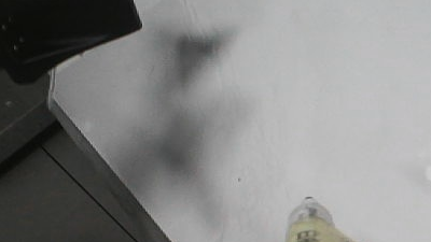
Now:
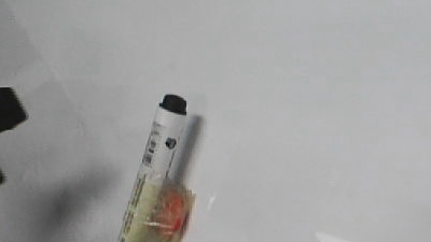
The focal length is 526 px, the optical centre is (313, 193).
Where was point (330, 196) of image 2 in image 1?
out of view
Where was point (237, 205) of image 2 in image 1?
[369, 81]
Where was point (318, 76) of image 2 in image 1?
out of view
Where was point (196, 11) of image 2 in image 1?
out of view
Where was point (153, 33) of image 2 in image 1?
out of view
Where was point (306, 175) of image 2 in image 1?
out of view
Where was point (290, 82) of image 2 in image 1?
out of view
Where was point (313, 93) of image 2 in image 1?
out of view
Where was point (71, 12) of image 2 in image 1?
out of view
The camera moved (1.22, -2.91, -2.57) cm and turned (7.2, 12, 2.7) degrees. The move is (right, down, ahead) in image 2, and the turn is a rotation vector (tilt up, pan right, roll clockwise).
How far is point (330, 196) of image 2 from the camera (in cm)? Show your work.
Same point in image 1: out of view, so can't triangulate
Depth ≈ 25.0 cm
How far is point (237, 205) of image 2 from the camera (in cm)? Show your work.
Same point in image 1: (369, 81)
Lens distortion: small
Without the rotation = (369, 81) rotated by (-7.2, -12, -2.7) degrees = (255, 149)
Disparity in y = 149 − 205 = -56 px
Pixels from centre = 149 − 193 = -44 px
Depth = (focal length × move down − pixels from centre × move ahead) ÷ disparity = (526 × (-2.91) − (-44) × (-2.57)) ÷ (-56) = (-1530.66 − 113.08) ÷ (-56) = -1643.74 ÷ (-56) = 29.4 cm
